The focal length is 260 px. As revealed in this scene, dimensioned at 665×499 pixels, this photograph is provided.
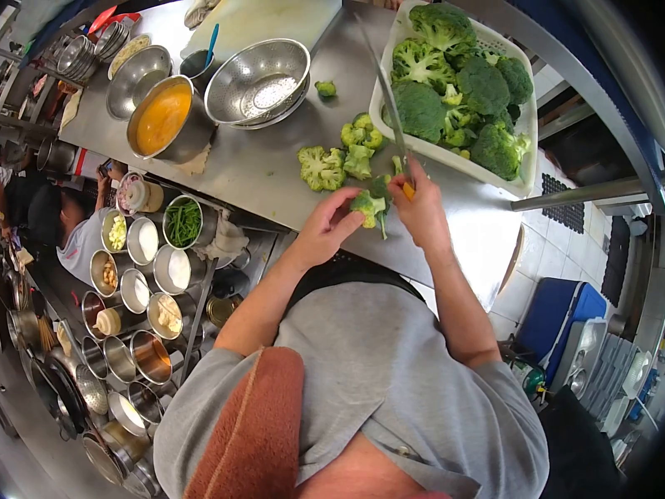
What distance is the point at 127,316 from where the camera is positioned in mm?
510

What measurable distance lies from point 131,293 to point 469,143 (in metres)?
0.895

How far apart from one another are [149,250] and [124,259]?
6.63 inches

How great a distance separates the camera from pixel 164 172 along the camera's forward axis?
50.9 centimetres

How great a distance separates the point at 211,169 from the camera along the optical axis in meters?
0.514

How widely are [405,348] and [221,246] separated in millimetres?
468

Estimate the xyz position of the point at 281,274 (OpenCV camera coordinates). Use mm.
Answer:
(-73, 36, 360)

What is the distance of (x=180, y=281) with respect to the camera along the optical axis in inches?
22.17

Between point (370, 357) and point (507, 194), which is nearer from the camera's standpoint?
point (370, 357)

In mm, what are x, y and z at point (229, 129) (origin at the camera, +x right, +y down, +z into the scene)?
(-232, -281, 509)

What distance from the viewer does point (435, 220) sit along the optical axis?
333mm

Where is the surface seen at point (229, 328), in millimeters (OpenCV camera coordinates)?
(-161, 126, 368)

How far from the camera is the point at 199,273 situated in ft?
1.862

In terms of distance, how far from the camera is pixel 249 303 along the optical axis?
1.212ft

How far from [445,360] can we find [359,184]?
36.9cm

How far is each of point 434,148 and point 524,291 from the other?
1.456 m

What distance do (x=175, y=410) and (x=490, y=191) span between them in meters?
0.678

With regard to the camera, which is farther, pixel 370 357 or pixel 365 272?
pixel 365 272

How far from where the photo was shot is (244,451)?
0.397 feet

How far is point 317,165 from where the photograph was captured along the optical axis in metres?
0.454
